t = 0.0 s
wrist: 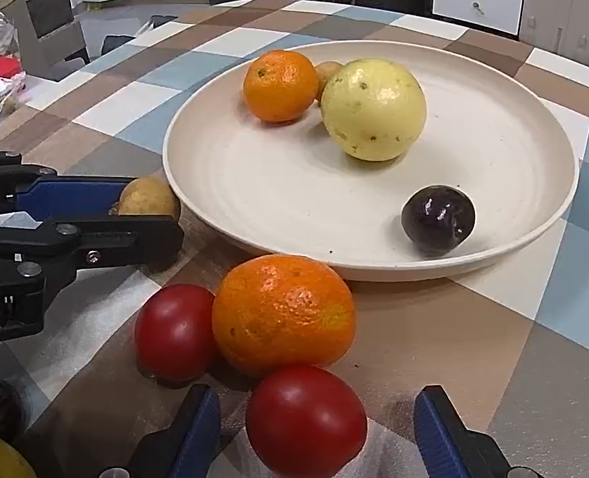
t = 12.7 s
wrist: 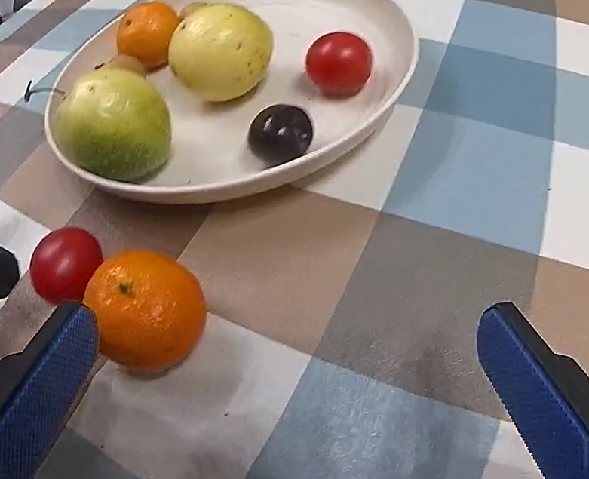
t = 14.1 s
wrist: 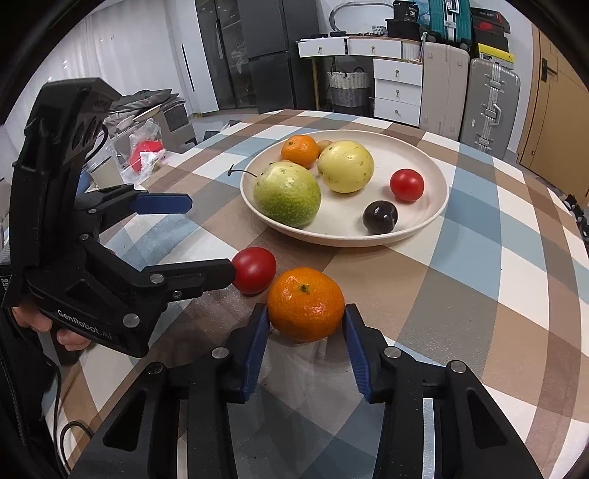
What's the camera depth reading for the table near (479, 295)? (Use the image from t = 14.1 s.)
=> Estimated at 5 inches.
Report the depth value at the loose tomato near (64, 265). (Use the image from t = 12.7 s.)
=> That's 6 inches.
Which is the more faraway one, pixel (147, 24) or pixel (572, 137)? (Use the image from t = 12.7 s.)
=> Pixel (147, 24) is the more distant one.
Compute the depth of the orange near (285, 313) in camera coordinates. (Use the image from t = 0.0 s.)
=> Close to 4 inches.
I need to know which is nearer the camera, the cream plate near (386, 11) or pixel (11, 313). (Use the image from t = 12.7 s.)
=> The closer one is pixel (11, 313).
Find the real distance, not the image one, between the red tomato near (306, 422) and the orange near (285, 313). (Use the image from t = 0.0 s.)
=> Approximately 1 inch.
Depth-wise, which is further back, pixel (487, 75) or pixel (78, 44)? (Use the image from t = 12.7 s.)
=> Pixel (78, 44) is more distant.
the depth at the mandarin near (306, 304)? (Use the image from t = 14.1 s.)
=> About 4 inches from the camera.
